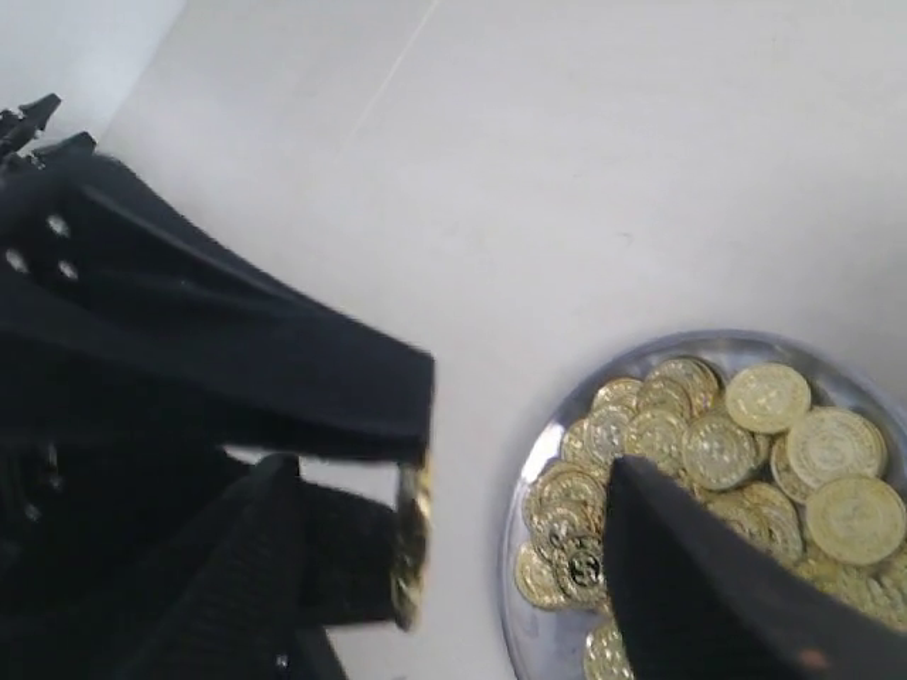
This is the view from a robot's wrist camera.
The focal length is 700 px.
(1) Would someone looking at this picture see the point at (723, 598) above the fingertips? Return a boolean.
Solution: false
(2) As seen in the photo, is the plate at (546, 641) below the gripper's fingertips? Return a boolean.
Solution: true
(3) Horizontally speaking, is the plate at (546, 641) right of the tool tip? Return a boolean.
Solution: true
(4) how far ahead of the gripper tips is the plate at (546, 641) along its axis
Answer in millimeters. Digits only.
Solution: 158
